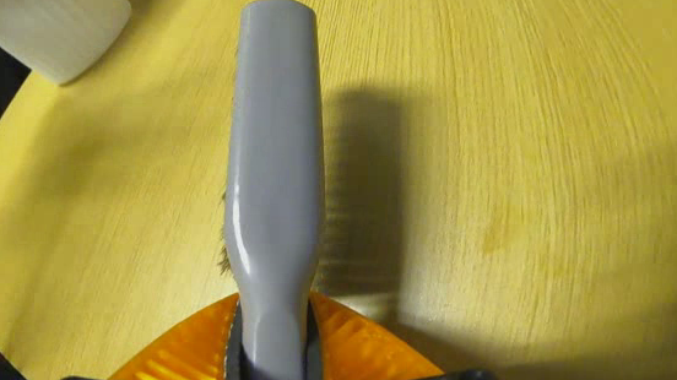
From the camera, the point at (384, 316) is more distant than the point at (282, 280) by 45 millimetres.
The image puts the point at (314, 194) at a depth of 111 millimetres.
The vector from the broom located at (274, 166) to the point at (282, 280) has a length of 36 millimetres.
